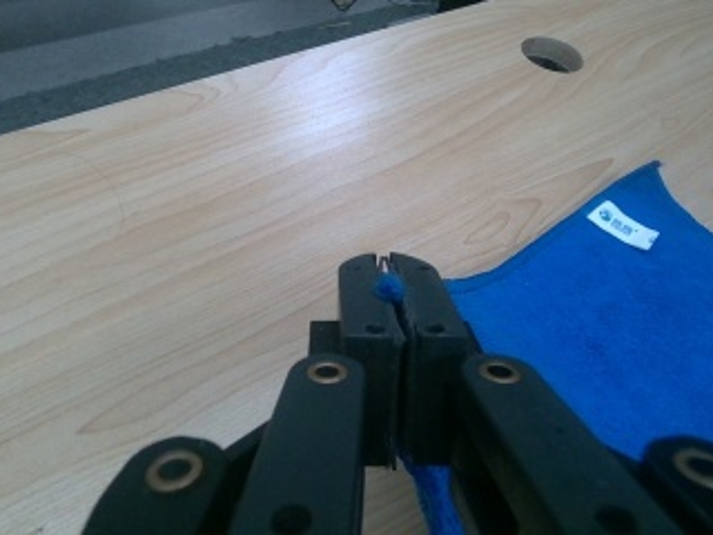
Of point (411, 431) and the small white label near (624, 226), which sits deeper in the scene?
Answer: Of point (411, 431) and the small white label near (624, 226), the more remote from the camera is the small white label near (624, 226).
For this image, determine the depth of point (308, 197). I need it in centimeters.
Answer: The range from the camera to point (308, 197) is 26.1 cm.
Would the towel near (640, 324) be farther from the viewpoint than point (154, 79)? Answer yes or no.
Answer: No
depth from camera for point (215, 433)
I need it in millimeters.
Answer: Looking through the camera, point (215, 433) is about 183 mm away.
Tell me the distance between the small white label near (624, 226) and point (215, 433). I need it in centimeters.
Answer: The Euclidean distance from the small white label near (624, 226) to point (215, 433) measures 23.7 cm.
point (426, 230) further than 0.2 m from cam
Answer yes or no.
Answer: Yes
